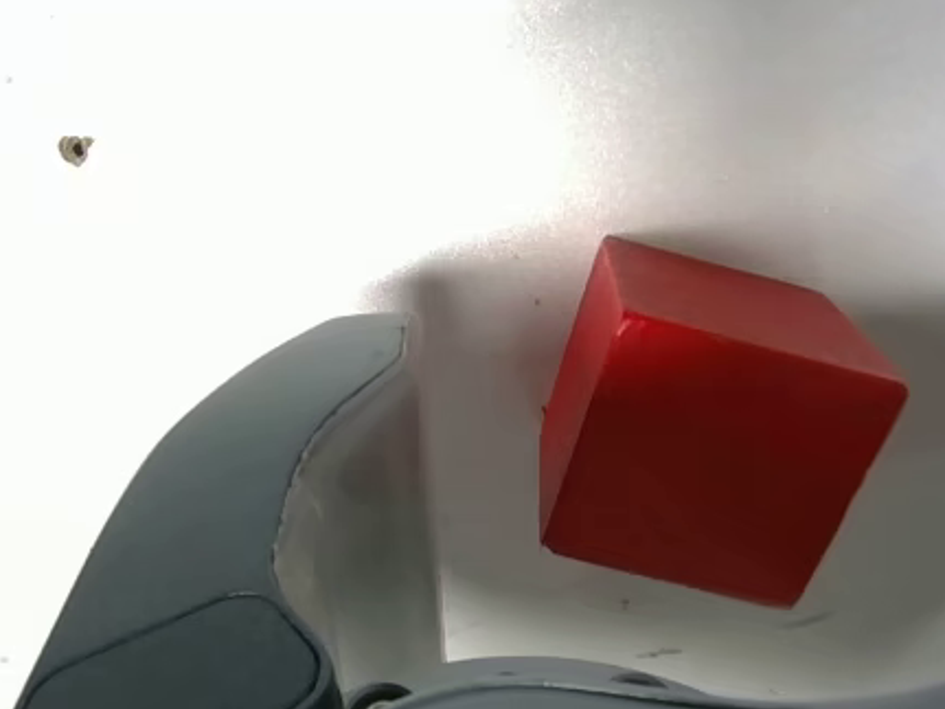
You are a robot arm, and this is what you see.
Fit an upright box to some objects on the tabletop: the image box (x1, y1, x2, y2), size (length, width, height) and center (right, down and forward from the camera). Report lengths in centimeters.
1. red cube: [539, 237, 908, 606]; [4.1, 4.0, 4.1]; [3.4, 0.7, 14.0] cm

